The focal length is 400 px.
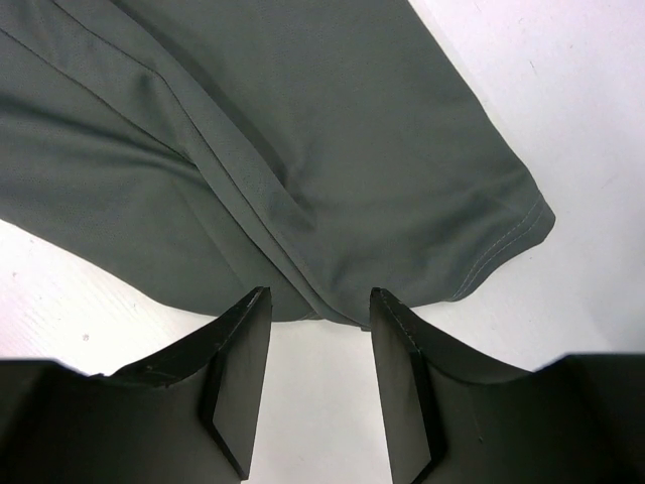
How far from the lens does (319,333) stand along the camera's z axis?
0.255m

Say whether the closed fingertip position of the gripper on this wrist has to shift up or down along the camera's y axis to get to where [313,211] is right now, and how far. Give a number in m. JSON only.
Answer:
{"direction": "up", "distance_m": 0.038}

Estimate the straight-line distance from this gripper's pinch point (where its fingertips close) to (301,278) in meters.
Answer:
0.088

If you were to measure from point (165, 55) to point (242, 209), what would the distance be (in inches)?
3.48

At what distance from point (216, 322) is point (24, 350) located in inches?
8.15

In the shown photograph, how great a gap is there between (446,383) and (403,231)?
183 mm

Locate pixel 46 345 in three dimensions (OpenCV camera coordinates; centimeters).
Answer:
(-16.8, 6.5, 24.2)

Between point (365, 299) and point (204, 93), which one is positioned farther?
point (365, 299)

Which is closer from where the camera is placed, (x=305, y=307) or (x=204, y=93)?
(x=204, y=93)

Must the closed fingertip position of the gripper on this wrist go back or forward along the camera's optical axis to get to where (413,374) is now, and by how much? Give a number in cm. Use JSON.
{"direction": "back", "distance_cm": 6.8}

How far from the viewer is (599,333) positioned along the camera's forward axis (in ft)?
0.885

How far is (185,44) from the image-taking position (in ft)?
0.673

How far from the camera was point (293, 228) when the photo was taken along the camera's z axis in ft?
0.760

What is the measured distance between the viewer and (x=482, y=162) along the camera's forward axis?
23.3 cm

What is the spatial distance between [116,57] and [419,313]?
0.745 feet

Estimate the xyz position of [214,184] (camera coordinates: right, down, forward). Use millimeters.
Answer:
(-58, -31, 221)

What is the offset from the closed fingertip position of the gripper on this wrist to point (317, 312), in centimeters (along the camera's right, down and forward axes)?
(-0.1, 2.2, 8.7)

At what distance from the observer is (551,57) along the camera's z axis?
221 mm

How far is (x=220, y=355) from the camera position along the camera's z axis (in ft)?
0.279

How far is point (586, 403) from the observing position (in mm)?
34

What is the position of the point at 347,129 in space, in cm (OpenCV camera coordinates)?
(1.6, -6.2, 22.2)

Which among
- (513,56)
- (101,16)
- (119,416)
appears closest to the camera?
(119,416)

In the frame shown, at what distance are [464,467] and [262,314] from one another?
87mm

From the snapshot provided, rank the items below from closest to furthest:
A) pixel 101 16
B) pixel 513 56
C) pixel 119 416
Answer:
pixel 119 416 < pixel 101 16 < pixel 513 56

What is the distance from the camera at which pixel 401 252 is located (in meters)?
0.241

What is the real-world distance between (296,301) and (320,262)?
28 millimetres

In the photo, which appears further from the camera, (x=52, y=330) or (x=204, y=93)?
(x=52, y=330)
